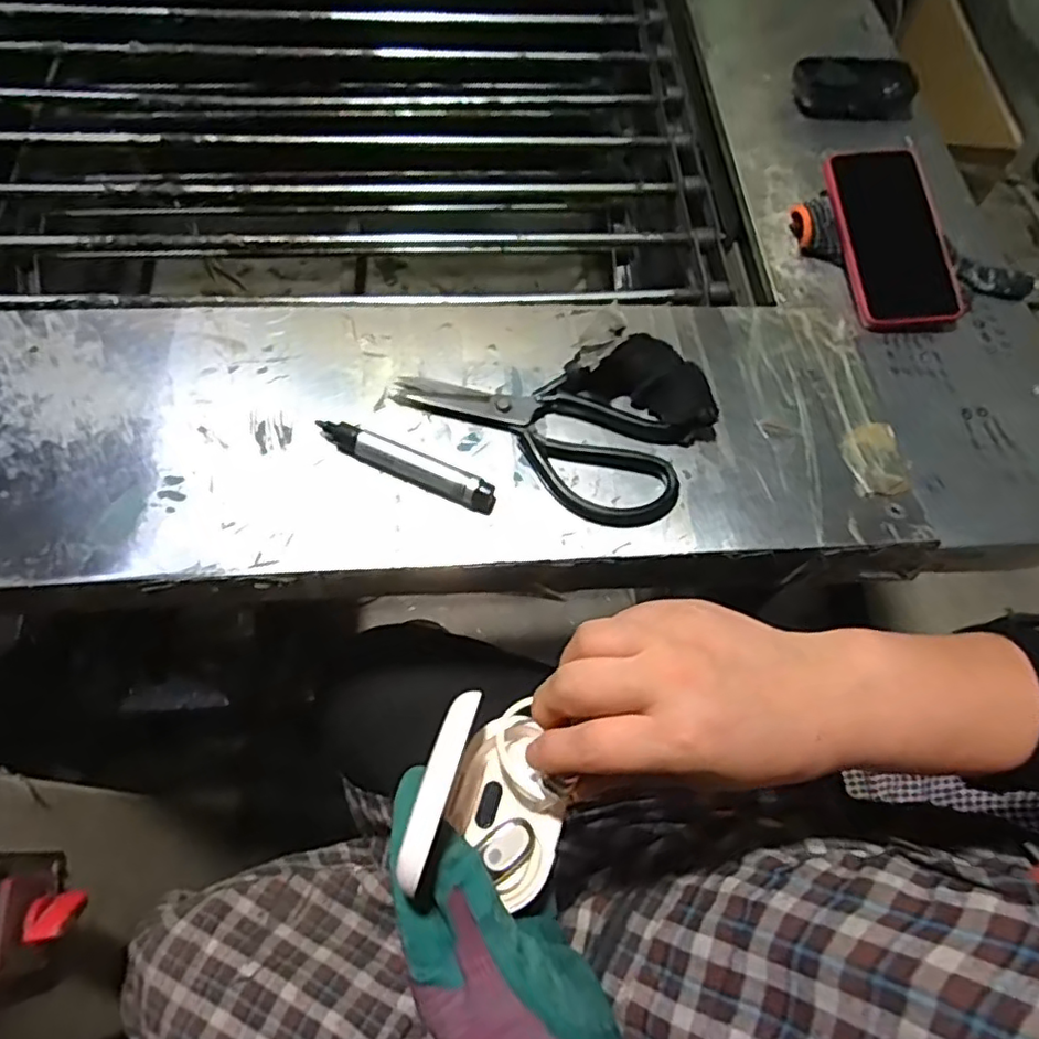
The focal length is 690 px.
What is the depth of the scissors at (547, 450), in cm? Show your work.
Edges: (395, 380), (677, 502)
Real size across the line of sight ≈ 20.7 cm
Apparent size = √((677 - 395)² + (502 - 380)²) = 307 px
Depth = focal length × real size / apparent size = 690 × 20.7 / 307 = 46.5 cm
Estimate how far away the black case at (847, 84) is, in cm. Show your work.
Edges: (792, 87), (918, 91)
Real size across the line of sight ≈ 11.8 cm
Apparent size = √((918 - 792)² + (91 - 87)²) = 126 px
Depth = focal length × real size / apparent size = 690 × 11.8 / 126 = 64.6 cm
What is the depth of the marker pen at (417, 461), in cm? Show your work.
Edges: (315, 424), (494, 502)
Real size across the line of sight ≈ 12.5 cm
Apparent size = √((494 - 315)² + (502 - 424)²) = 195 px
Depth = focal length × real size / apparent size = 690 × 12.5 / 195 = 44.2 cm
